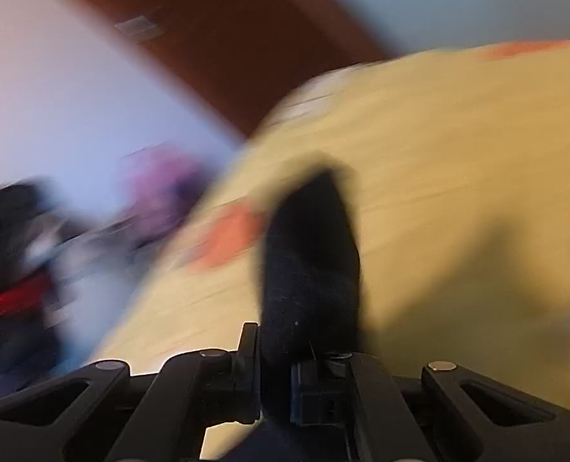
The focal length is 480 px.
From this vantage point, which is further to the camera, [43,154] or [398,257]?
[43,154]

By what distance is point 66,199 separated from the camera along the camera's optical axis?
6.843ft

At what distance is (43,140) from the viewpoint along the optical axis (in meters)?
1.985

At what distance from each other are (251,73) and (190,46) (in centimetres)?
31.5

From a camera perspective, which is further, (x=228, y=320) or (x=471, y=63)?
(x=228, y=320)

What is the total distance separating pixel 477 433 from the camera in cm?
6.4

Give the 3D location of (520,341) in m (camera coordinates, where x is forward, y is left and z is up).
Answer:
(0.146, -0.081, -0.038)

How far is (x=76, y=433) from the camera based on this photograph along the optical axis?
0.206 feet

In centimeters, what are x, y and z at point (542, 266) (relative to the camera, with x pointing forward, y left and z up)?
(15.8, -9.6, -1.3)

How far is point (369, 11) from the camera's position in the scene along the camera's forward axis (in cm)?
107.5

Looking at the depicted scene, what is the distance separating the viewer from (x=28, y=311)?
1.577m

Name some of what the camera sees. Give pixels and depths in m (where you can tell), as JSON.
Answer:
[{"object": "navy sleeve", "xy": [311, 267]}, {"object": "yellow quilt", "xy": [501, 151], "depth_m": 0.218}]

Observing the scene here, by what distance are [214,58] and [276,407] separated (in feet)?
7.159

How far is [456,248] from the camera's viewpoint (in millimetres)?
205

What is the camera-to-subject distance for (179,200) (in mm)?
1912

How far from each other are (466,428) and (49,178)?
7.520 ft

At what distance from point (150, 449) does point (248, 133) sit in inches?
87.55

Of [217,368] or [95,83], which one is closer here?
[217,368]
